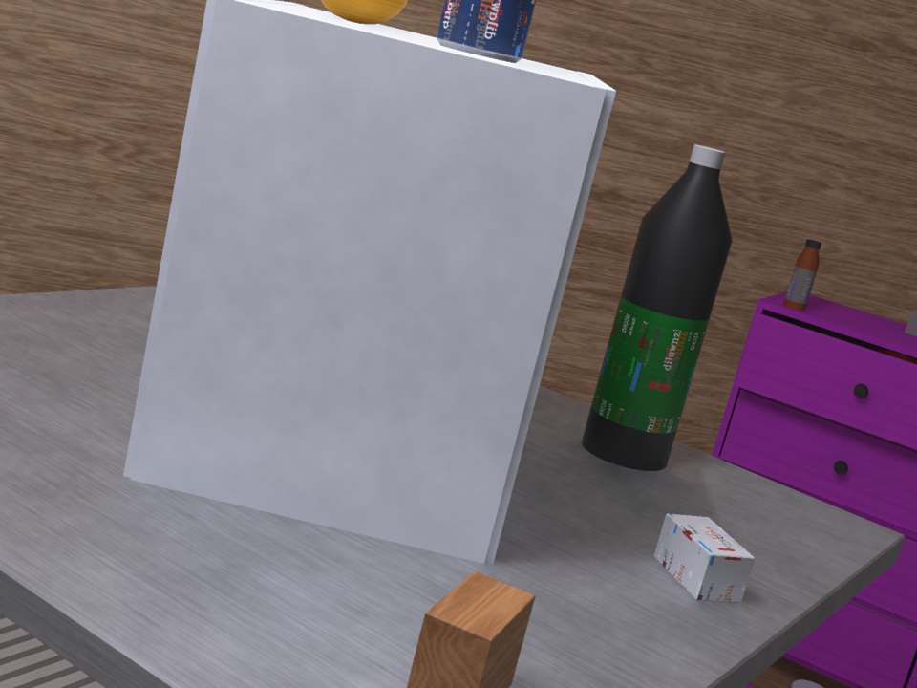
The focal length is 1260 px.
* **shallower of the bottle seen at column 661, row 320 and pixel column 193, row 342:** Pixel column 193, row 342.
* **shallower of the box seen at column 704, row 558 and pixel column 189, row 599:** Pixel column 189, row 599.
* **shallower of pixel column 786, row 387 and the block seen at column 472, row 636:** The block seen at column 472, row 636.
